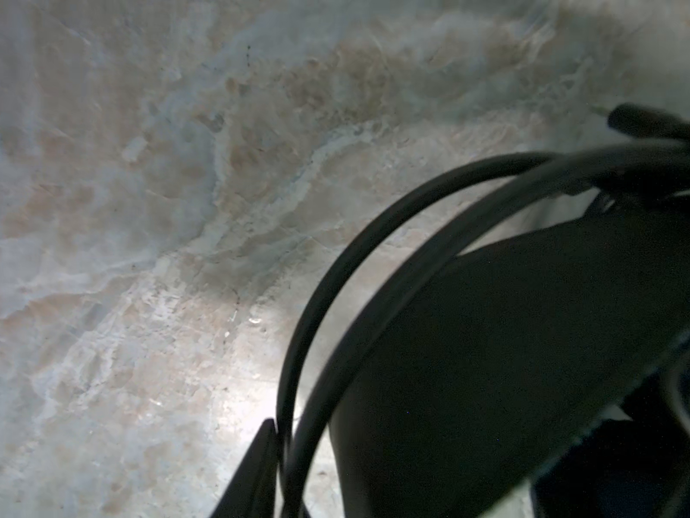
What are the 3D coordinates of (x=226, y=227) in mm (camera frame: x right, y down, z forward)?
(-48, -12, 113)

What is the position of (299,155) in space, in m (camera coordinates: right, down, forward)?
(-0.018, -0.038, 0.114)

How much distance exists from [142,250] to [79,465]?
0.099 meters

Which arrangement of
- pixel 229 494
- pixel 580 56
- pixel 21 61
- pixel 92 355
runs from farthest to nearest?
1. pixel 580 56
2. pixel 92 355
3. pixel 21 61
4. pixel 229 494

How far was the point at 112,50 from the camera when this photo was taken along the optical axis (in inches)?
3.70

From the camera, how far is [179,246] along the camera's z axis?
11.0cm

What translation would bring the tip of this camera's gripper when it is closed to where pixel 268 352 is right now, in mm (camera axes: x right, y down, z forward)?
(-24, -14, 34)

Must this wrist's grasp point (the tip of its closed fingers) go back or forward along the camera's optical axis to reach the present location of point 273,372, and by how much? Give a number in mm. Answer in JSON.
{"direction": "forward", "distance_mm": 36}

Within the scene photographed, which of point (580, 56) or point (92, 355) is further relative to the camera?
point (580, 56)

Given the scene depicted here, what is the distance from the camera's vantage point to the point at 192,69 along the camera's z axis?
10.0cm

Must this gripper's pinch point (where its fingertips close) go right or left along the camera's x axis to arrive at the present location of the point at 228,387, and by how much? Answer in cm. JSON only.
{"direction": "left", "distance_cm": 4.2}

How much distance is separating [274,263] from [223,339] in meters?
0.038

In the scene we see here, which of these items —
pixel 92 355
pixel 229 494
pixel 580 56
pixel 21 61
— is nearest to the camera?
pixel 229 494

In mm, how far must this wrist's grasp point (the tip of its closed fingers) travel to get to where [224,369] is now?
53

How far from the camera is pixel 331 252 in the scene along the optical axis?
124mm

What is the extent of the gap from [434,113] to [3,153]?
0.527ft

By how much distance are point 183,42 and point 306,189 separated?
0.210ft

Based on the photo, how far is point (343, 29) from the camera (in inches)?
4.30

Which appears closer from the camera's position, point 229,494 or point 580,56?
point 229,494

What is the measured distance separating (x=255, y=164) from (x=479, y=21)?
0.100 metres

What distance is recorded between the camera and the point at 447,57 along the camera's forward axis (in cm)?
12.0

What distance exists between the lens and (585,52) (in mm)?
132

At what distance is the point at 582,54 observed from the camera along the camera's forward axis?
13.1 cm

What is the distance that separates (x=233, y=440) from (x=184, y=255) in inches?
3.32

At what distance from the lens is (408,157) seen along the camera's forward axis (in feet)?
0.405

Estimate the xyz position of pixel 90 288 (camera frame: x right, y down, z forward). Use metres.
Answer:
(-0.102, 0.011, 0.105)

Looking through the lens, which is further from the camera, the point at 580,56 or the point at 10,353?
the point at 580,56
